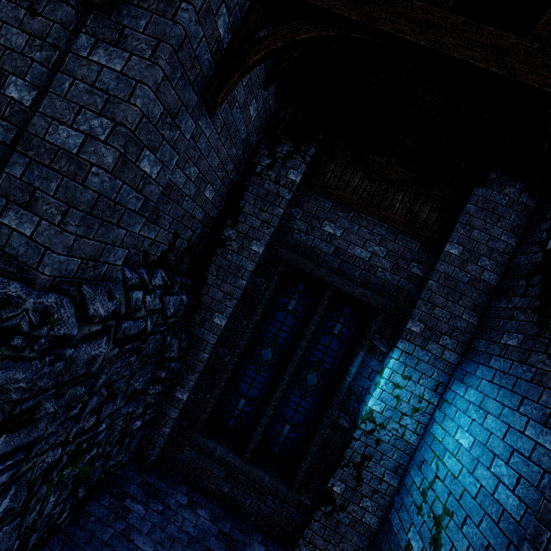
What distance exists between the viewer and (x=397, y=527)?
424 cm

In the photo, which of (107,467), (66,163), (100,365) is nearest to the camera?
(66,163)

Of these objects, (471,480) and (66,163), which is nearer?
(66,163)

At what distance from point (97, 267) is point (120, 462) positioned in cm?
379

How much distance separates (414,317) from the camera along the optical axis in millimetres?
4707

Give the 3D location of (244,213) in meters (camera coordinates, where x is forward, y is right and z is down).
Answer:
(5.12, -0.57, -1.16)

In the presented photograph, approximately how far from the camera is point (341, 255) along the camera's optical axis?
5.18 metres

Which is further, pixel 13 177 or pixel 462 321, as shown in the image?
pixel 462 321

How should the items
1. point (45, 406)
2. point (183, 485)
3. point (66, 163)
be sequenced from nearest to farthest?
point (66, 163) < point (45, 406) < point (183, 485)

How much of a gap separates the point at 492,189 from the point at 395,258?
194cm

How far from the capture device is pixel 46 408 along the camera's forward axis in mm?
2383

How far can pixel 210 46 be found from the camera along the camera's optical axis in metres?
2.57

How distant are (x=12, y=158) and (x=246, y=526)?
20.0 ft

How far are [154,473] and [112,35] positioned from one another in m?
6.13

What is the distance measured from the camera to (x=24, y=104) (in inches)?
90.0

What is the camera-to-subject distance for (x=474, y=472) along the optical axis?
3447 mm

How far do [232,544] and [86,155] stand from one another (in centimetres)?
569

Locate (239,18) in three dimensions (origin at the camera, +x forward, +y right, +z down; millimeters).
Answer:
(2762, -358, -2576)

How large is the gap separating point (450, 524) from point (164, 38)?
5.95 metres

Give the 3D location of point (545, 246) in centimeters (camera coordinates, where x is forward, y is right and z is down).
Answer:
(415, 407, -43)

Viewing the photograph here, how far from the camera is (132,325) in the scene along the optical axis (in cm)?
327

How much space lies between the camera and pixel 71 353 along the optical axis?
2.38 metres

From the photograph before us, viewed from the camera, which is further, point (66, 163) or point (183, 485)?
point (183, 485)
